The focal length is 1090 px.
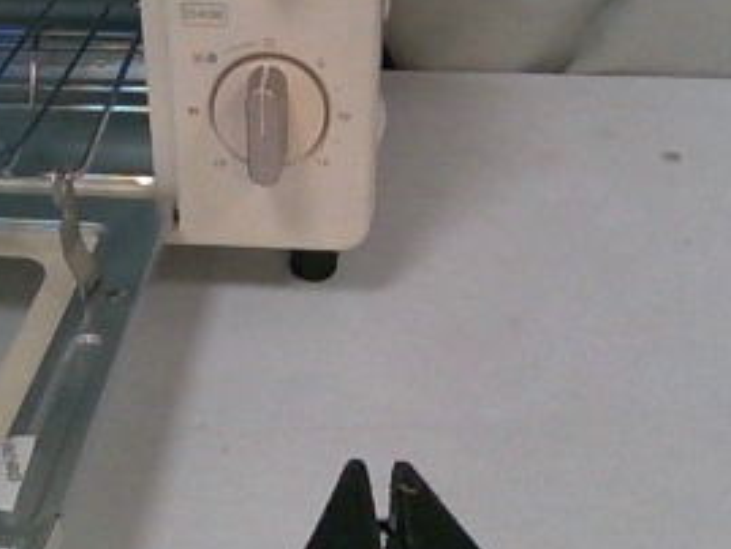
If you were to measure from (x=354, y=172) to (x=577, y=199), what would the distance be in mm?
139

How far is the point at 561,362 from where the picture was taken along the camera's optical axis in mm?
357

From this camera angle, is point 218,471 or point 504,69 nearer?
point 218,471

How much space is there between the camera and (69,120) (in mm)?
399

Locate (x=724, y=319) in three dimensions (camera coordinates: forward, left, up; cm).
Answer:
(38.1, -12.1, -1.5)

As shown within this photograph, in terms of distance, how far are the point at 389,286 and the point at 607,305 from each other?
2.96 inches

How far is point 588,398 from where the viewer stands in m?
0.343

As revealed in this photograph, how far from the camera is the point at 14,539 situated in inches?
8.75

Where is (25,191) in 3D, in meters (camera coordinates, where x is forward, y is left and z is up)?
(0.346, 0.112, 0.027)

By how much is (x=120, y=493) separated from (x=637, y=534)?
140 mm

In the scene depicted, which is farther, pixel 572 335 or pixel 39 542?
pixel 572 335

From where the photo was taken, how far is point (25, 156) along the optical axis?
1.254 ft

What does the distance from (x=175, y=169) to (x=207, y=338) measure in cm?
5.6

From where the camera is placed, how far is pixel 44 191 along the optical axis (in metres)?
0.347

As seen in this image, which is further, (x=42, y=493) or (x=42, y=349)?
(x=42, y=349)

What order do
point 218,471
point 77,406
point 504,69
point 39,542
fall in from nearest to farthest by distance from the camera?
point 39,542 < point 77,406 < point 218,471 < point 504,69

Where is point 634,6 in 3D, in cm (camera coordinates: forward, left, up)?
(52.4, -12.7, 12.7)

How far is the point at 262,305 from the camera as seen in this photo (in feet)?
1.209

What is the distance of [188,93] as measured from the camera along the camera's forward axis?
1.054 ft

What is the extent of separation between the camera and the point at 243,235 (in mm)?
346

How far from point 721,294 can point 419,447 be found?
138 mm

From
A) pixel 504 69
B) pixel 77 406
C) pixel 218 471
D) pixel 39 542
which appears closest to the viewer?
pixel 39 542

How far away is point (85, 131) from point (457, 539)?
331mm
